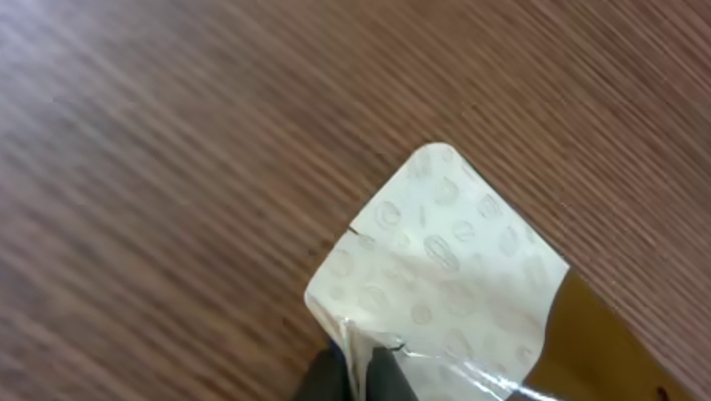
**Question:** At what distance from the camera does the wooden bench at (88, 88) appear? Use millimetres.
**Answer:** Approx. 95mm

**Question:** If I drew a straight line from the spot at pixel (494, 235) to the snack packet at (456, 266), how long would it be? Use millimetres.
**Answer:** Approx. 11mm

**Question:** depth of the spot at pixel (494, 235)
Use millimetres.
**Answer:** Approx. 112mm

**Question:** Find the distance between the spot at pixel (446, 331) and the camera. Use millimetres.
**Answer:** Approx. 107mm

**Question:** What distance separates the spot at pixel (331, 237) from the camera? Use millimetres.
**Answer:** Approx. 104mm

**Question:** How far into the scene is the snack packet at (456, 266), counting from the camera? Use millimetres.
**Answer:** Approx. 109mm

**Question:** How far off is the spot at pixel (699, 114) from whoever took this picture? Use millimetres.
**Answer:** Approx. 129mm

